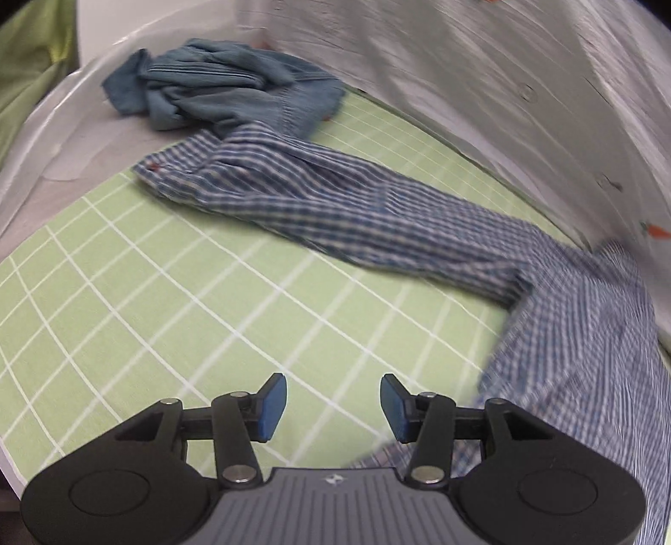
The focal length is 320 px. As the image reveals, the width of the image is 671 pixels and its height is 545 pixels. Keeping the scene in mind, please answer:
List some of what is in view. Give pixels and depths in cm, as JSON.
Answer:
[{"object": "crumpled teal garment", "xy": [223, 89], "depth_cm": 29.4}]

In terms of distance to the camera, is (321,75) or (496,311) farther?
(321,75)

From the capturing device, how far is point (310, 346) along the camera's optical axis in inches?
8.06

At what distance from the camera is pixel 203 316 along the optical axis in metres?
0.20

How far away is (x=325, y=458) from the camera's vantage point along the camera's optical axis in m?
0.16

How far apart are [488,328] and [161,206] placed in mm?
309

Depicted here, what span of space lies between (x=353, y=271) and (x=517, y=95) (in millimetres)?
429

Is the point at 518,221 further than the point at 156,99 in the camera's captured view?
Yes

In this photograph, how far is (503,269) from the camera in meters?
0.28

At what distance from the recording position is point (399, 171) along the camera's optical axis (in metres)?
0.38

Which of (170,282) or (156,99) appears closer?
(170,282)

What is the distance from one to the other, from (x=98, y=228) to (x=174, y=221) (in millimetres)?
71

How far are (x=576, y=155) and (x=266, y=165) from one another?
483 mm

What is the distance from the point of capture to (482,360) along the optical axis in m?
0.24

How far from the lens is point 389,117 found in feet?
1.65

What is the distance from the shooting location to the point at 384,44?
47.1 centimetres

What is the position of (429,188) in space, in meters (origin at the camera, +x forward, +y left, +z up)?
(0.356, -0.110, 0.101)

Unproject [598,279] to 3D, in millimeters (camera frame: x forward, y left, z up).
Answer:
(370, -407, 3)
